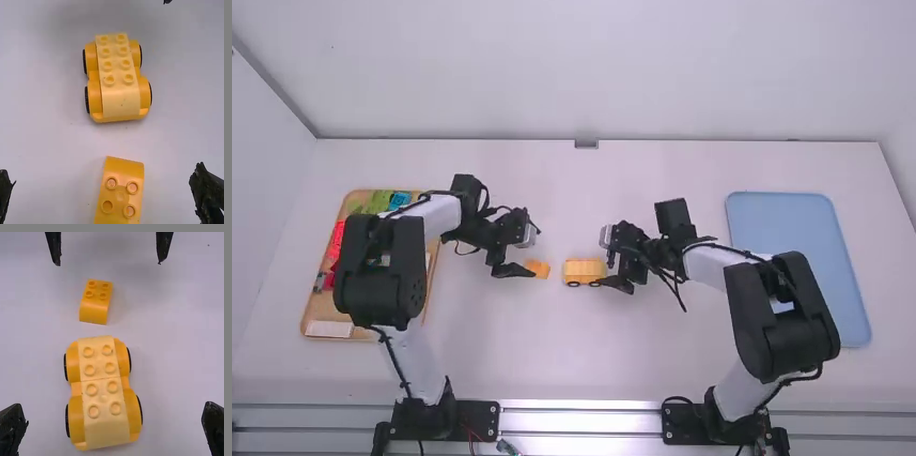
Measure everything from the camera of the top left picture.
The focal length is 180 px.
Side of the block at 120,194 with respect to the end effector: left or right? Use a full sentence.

Relative to my fingers, the block at 120,194 is on my right.

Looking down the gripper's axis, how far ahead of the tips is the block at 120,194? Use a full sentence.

Only counting the approach direction, the block at 120,194 is forward of the fingertip plane by 25 mm.

